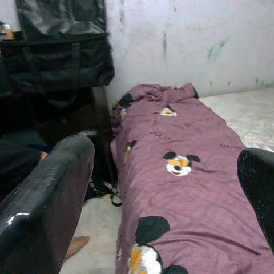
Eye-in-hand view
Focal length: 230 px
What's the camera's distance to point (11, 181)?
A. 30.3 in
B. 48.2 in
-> A. 30.3 in
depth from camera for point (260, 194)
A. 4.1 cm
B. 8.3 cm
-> B. 8.3 cm
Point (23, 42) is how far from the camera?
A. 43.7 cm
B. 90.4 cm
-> B. 90.4 cm
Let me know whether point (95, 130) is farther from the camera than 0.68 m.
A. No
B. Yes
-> B. Yes
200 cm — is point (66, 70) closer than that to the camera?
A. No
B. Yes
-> B. Yes
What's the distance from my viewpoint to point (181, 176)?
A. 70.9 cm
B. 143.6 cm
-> A. 70.9 cm
